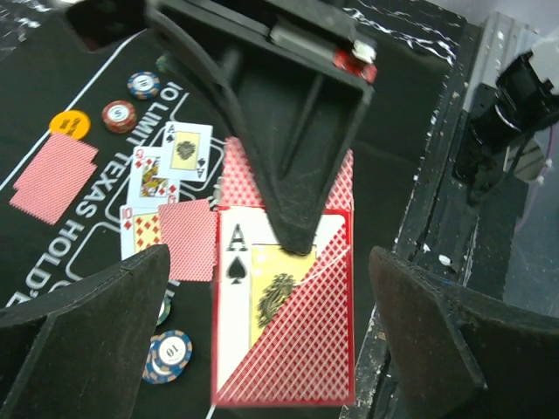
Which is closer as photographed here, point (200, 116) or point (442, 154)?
point (200, 116)

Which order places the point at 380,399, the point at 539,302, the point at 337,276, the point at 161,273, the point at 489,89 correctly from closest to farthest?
1. the point at 161,273
2. the point at 337,276
3. the point at 380,399
4. the point at 539,302
5. the point at 489,89

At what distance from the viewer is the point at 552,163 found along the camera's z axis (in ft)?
1.76

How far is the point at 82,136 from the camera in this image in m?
0.45

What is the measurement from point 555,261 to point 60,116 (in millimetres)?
709

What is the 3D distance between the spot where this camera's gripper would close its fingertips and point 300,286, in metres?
0.02

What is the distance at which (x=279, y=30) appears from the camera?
0.485ft

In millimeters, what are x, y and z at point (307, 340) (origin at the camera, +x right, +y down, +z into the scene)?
(16, 58, 155)

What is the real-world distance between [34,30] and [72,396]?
1.989 feet

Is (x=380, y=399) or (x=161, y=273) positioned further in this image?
(x=380, y=399)

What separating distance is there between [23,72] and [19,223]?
0.743ft

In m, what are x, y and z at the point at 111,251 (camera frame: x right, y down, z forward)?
(-0.191, 0.047, 0.402)

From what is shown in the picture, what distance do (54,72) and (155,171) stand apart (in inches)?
8.50

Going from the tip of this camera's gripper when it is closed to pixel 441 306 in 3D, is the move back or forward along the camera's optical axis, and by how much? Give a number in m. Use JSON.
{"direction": "back", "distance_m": 0.062}

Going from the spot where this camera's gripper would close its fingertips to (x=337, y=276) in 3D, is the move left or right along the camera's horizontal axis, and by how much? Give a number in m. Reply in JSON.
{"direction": "right", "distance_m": 0.032}

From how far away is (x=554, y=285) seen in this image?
1.514 ft

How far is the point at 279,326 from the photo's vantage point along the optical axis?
0.507ft

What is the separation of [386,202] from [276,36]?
367mm

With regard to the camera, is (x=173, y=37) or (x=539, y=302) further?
(x=539, y=302)

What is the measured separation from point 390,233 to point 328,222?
32.3 cm

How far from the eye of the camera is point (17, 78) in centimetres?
46.8

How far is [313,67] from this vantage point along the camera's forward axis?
0.15 m

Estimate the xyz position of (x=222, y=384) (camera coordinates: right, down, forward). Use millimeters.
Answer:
(-23, 77, 151)

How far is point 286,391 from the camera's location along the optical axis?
15.0 centimetres

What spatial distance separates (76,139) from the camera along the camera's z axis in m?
0.44

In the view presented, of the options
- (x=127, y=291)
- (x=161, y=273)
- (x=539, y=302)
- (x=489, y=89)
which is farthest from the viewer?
(x=489, y=89)

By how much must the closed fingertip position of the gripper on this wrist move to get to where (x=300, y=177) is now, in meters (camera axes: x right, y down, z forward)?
(0.015, -0.034, 0.010)
